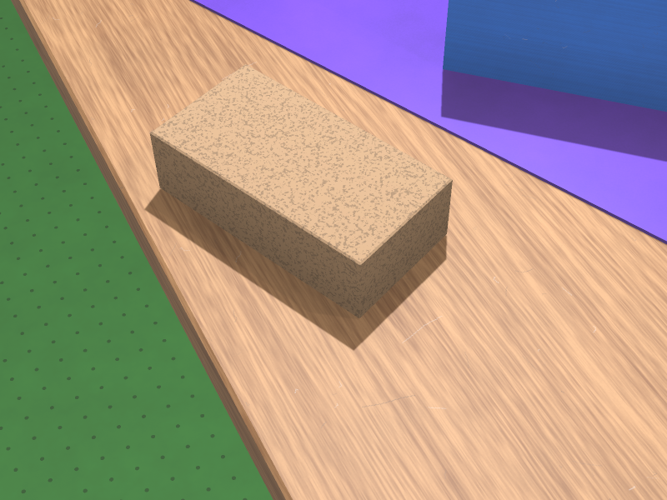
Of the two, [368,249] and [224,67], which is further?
[224,67]

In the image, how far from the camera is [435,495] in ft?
1.359

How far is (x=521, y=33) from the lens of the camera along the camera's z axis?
546 mm

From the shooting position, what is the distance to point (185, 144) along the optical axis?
490mm

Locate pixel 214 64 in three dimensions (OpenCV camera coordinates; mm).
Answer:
(-64, -100, 585)

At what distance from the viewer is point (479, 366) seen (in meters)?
0.453

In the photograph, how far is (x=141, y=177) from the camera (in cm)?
52.8

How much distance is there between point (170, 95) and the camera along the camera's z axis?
0.569m

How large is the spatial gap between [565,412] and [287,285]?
0.133 m

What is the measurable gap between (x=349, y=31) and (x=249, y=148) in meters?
0.144

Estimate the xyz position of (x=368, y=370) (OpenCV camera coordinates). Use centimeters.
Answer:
(1.4, 5.0, 45.2)

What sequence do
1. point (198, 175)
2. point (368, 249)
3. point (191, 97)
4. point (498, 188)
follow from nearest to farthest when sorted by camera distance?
point (368, 249), point (198, 175), point (498, 188), point (191, 97)

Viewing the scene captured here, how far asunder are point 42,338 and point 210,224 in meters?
0.968

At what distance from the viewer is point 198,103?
50.8cm

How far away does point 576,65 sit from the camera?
1.804ft

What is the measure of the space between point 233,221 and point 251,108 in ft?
0.180
